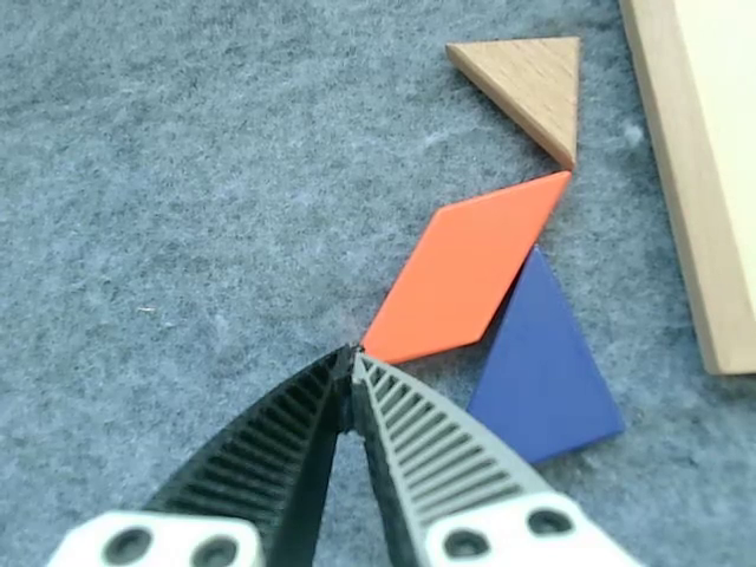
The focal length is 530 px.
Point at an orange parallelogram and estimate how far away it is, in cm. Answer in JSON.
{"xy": [466, 269], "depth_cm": 13.1}
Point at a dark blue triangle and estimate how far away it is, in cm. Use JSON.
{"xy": [538, 372], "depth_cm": 12.5}
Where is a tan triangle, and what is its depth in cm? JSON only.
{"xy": [533, 82], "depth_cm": 13.6}
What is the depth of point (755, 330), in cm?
11.8
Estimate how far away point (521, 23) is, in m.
0.150
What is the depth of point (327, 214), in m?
0.152
